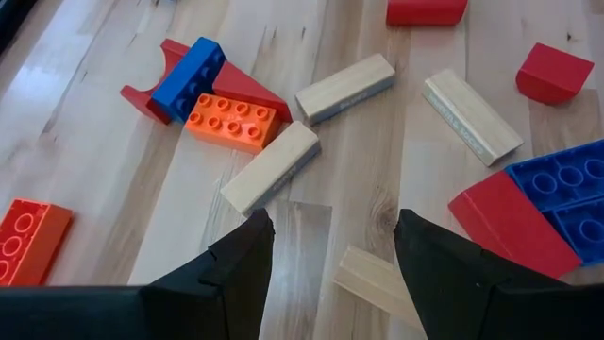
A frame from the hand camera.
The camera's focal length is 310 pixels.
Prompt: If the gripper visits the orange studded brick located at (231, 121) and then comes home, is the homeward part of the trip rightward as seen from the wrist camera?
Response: yes

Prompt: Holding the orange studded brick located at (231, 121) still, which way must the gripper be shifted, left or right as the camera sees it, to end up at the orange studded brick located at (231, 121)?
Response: left

